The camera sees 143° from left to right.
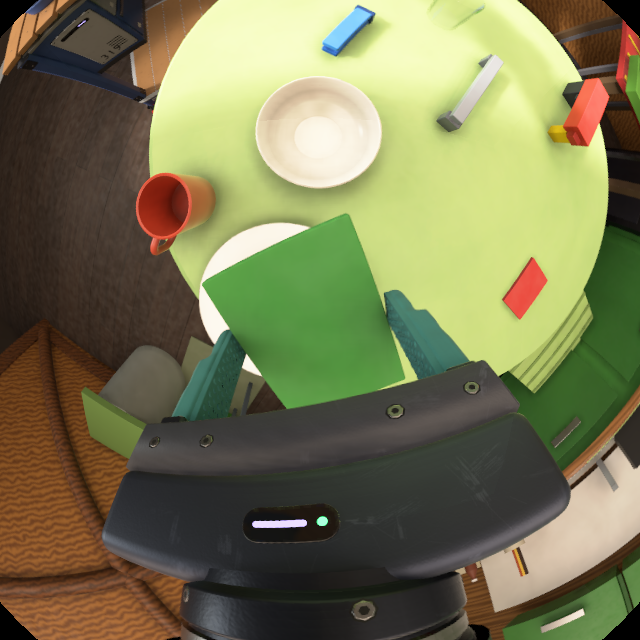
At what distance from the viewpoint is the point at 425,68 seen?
23.7cm

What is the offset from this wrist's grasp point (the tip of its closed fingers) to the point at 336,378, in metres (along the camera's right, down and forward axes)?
(0.016, 0.035, 0.011)

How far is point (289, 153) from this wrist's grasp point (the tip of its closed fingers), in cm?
27.6

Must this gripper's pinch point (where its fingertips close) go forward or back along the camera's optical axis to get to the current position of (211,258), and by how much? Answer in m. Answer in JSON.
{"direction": "forward", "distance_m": 0.203}

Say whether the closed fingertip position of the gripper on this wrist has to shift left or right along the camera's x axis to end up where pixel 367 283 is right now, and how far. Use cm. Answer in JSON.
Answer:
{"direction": "right", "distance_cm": 3.0}

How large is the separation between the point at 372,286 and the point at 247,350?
0.08 m

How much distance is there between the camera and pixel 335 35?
0.646ft

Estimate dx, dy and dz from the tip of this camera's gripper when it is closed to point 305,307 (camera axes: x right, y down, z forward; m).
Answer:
(-0.003, -0.009, -0.014)

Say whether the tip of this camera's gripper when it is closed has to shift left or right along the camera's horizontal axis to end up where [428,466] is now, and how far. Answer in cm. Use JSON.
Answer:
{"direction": "right", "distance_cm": 2.6}

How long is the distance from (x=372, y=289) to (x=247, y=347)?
0.262 ft

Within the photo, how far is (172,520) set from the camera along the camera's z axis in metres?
0.04

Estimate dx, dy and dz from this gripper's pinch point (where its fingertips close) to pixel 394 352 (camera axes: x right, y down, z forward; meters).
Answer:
(0.052, 0.018, 0.003)

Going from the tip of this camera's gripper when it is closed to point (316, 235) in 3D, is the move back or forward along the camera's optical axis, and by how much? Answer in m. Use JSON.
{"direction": "back", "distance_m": 0.032}

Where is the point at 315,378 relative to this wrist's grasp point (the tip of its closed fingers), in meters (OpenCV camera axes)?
(0.002, 0.035, 0.010)

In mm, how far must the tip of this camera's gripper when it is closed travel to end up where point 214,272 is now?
278

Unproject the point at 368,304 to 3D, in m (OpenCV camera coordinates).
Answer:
(0.027, -0.009, 0.139)

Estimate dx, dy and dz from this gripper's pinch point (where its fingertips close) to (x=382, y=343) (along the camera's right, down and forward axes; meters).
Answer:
(0.043, 0.012, -0.001)

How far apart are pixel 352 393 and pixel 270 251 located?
108 mm

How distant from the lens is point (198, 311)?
124.9 centimetres

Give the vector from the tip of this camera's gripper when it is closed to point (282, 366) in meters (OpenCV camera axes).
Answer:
(-0.018, 0.026, 0.004)
